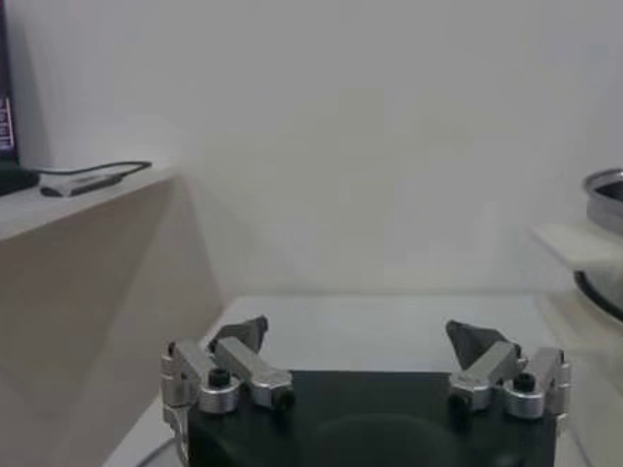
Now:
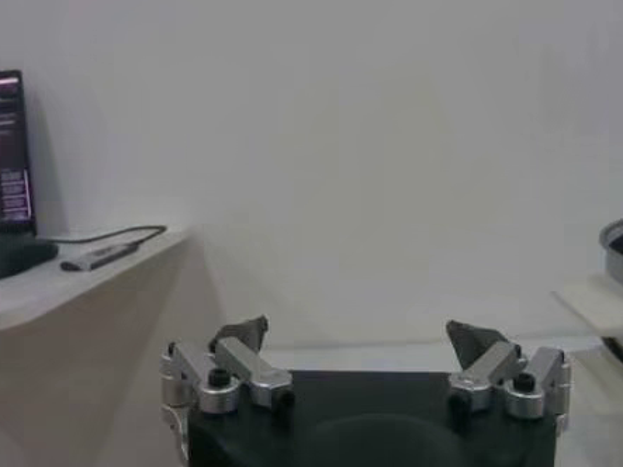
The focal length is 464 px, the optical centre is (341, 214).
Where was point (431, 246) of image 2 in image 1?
[418, 197]
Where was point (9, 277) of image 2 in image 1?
out of view
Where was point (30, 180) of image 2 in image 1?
[12, 109]
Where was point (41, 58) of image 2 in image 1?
out of view
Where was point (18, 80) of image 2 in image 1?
[0, 2]
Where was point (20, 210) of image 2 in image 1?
[2, 139]
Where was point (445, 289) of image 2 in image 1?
[429, 240]
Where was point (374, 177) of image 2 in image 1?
[365, 124]
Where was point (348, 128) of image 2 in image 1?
[341, 72]
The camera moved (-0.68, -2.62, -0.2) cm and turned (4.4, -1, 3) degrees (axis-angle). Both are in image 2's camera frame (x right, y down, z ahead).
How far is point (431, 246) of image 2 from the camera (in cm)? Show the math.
Match in image 1: (418, 197)
Lens distortion: small
Without the rotation = (418, 197) rotated by (-4.4, 1, -3) degrees = (426, 228)
Shift in y = 228 - 246 = -18 px
Pixels from centre = 228 - 214 = 14 px
Depth = (focal length * move down - pixels from centre * move ahead) / shift = (464 * (-2.62) - 14 * (-0.2)) / (-18) = (-1215.68 - (-2.8)) / (-18) = -1212.88 / (-18) = 67.4 cm
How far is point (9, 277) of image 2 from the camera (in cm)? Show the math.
Match in image 1: out of view, so can't triangulate
Depth ~ 49.0 cm
